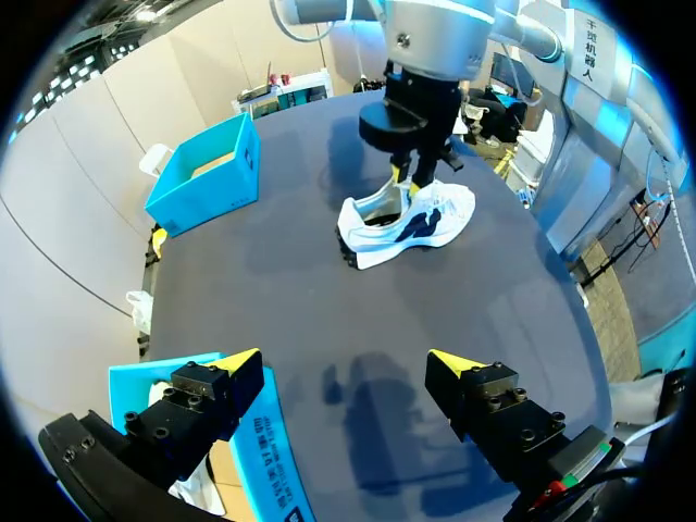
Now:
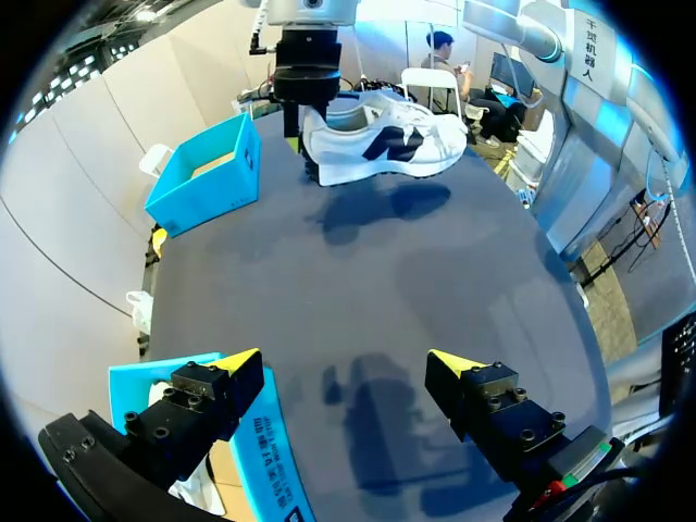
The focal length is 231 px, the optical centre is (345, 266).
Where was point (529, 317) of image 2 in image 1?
[528, 317]
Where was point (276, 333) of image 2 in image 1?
[276, 333]
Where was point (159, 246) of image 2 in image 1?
[159, 246]
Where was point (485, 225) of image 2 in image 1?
[485, 226]
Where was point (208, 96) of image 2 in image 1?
[208, 96]
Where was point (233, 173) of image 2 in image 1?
[233, 173]
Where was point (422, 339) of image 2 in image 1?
[421, 339]
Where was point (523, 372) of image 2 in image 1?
[523, 372]
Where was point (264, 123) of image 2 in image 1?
[265, 123]
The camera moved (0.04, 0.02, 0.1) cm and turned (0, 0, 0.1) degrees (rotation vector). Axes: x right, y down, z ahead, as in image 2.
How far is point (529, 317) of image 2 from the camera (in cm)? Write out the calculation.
In image 1: (528, 317)
Lens distortion: too large to triangulate
Depth by eye ≈ 31.4 cm
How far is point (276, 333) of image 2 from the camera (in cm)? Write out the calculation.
In image 1: (276, 333)
Lens distortion: small
Without the rotation = (276, 333) rotated by (0, 0, -0.1) degrees = (276, 333)
Shift in x = 276 − 276 = 0 px, too small to triangulate
Depth by eye ≈ 36.7 cm
